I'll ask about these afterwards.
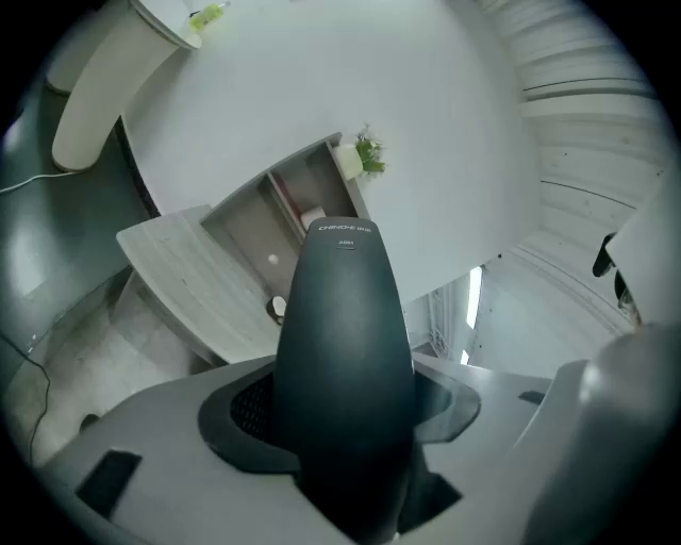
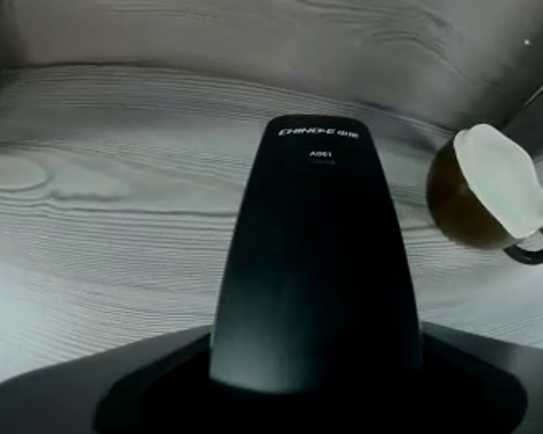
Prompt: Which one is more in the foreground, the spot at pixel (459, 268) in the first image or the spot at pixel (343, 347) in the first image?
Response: spot at pixel (343, 347) in the first image

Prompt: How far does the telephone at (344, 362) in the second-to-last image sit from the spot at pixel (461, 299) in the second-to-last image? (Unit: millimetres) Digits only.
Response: 3498

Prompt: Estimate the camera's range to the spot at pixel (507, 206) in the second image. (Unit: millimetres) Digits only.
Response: 128

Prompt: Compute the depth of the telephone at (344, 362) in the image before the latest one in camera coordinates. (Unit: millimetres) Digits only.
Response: 74

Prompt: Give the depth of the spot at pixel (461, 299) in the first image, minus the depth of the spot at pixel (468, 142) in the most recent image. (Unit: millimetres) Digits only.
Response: 2512

